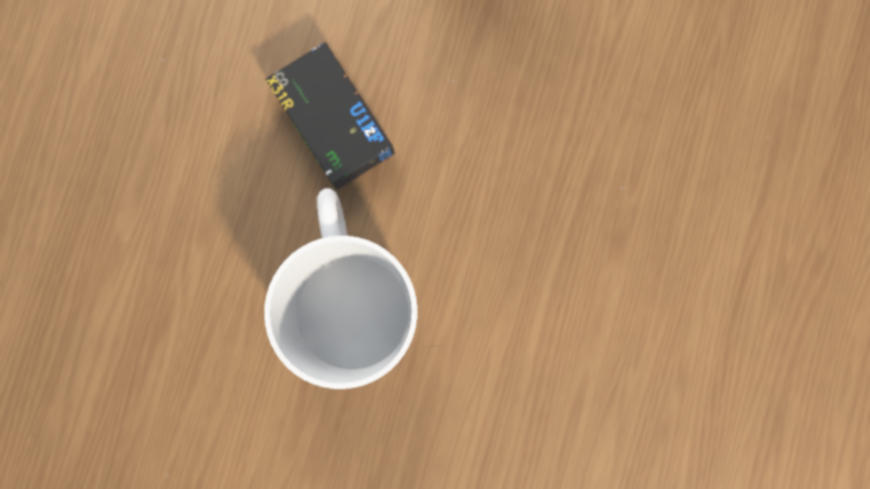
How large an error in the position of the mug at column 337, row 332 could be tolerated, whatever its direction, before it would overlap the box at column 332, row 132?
10 mm
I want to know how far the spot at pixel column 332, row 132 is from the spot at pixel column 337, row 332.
115 mm
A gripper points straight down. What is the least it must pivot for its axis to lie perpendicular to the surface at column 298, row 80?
0 degrees
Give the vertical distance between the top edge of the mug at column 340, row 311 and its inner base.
61 mm
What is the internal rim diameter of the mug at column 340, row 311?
72 mm
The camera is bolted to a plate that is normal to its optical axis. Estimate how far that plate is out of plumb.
85 degrees
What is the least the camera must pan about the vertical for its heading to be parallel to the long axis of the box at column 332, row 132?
34 degrees
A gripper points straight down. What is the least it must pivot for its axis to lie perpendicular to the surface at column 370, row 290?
0 degrees
